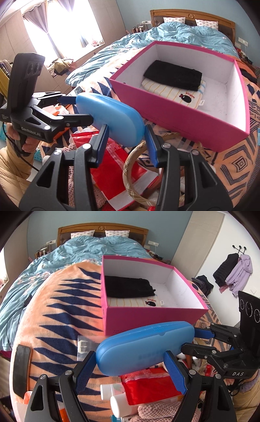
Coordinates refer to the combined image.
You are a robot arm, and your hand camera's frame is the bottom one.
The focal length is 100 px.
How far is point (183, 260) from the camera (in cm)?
163.1
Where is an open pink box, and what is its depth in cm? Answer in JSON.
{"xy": [146, 320], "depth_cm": 20.0}
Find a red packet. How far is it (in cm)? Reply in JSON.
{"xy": [151, 386], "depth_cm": 14.0}
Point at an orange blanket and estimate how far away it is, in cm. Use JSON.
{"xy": [57, 311], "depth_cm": 23.0}
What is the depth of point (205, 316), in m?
0.39
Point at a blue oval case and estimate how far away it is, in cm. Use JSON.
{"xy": [143, 346], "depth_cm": 10.4}
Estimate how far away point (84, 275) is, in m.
0.36
